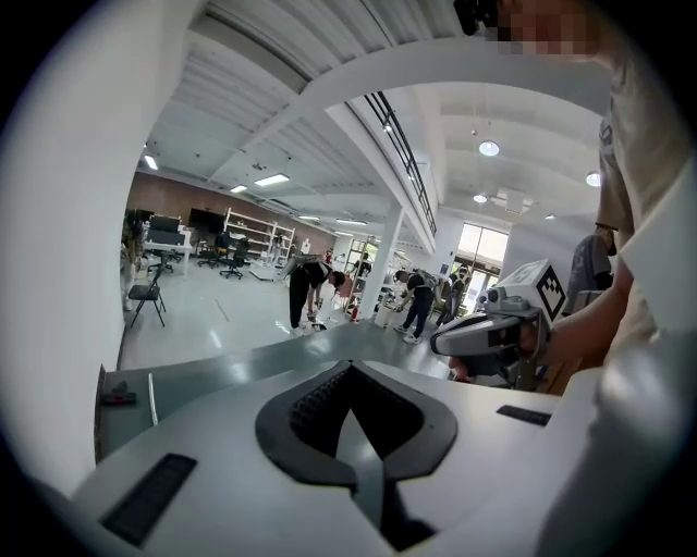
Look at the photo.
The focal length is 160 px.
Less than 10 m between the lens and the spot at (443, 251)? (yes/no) yes
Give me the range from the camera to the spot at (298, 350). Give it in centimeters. Roughly 170.4 cm.
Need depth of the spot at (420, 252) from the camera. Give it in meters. Close to 7.633 m.
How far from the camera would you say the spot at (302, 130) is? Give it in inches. The spot at (302, 130) sits about 68.9 in away.
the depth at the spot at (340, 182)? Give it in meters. Somewhere near 3.294 m.
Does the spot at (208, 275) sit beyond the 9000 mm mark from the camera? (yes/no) no
